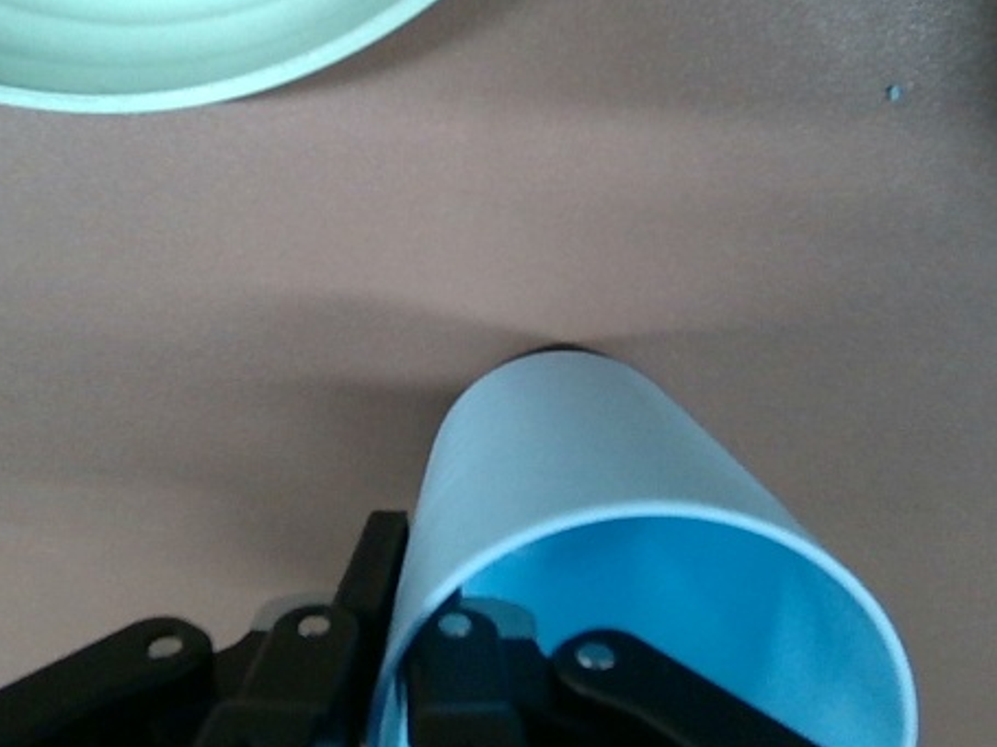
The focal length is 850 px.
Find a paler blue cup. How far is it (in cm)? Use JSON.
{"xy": [579, 502], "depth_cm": 11.9}
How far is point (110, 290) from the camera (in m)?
0.19
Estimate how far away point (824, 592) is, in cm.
13.7
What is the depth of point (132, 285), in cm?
18.6
